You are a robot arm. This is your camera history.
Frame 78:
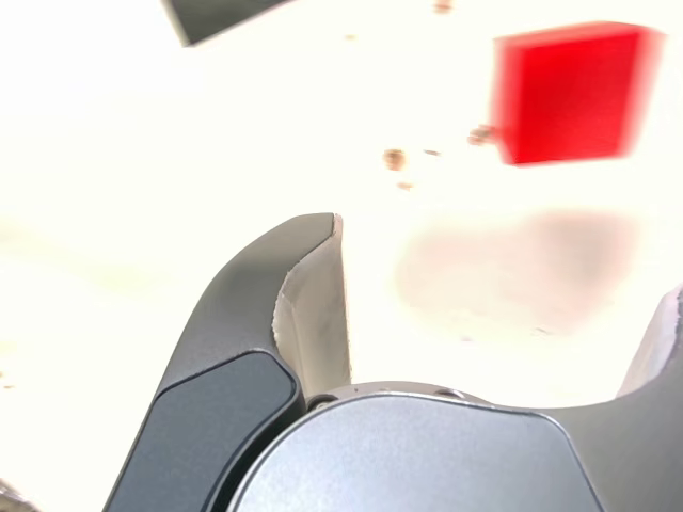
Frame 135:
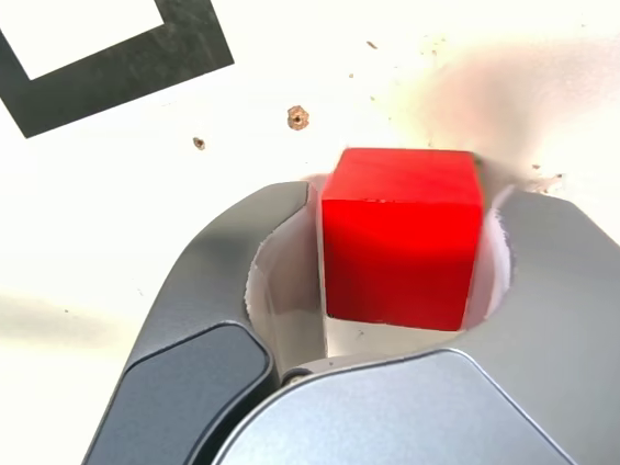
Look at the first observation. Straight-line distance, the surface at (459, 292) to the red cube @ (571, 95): 12.2 centimetres.
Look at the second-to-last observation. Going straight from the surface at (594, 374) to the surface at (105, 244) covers 31.5 centimetres.
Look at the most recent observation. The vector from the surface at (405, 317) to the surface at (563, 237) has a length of 4.9 centimetres.
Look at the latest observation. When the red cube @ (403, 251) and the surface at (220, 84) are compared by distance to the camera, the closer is the red cube @ (403, 251).
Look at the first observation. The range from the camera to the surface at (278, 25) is 17.8 centimetres.
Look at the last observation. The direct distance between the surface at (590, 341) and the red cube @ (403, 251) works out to 5.3 centimetres.
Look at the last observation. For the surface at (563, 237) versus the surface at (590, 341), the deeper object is the surface at (563, 237).
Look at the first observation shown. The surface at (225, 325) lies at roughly 8.0 centimetres from the camera.
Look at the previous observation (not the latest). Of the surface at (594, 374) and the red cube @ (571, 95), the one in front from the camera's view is the red cube @ (571, 95).
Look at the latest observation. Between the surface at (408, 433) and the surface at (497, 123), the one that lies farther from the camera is the surface at (497, 123).
